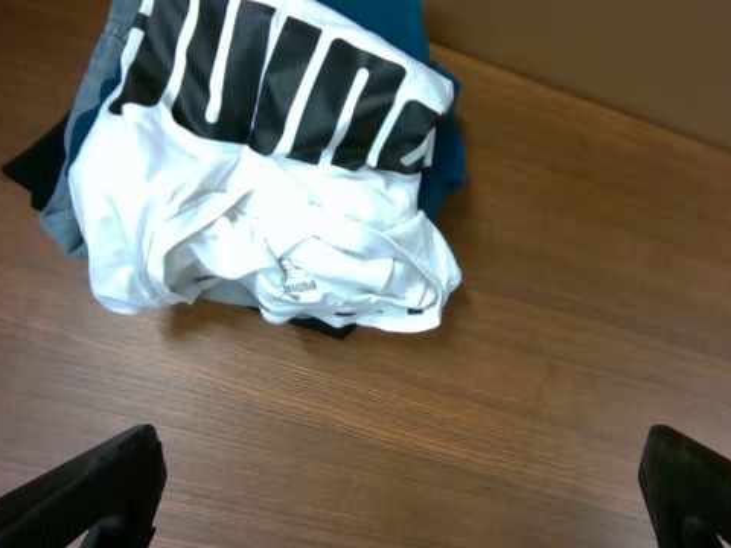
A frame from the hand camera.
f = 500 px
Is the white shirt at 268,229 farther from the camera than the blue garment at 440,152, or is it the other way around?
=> The blue garment
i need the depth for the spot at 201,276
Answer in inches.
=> 13.1 inches
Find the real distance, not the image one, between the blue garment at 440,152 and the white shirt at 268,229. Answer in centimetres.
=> 14.0 centimetres
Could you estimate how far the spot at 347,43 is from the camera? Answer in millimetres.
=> 303 millimetres
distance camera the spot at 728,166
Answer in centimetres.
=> 48.9 centimetres
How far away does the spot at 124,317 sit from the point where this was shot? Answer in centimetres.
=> 38.6 centimetres
